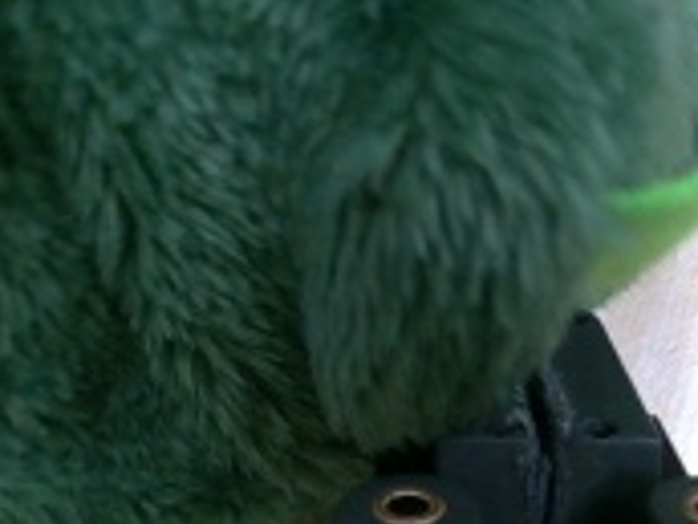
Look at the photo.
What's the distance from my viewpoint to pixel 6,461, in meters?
0.083 meters

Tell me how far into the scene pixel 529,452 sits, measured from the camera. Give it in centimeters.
7.7 centimeters

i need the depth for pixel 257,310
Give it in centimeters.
8.1 centimeters

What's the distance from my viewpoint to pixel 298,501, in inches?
3.4 inches

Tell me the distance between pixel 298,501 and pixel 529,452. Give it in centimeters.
2.4 centimeters

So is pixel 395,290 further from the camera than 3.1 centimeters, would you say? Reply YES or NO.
YES

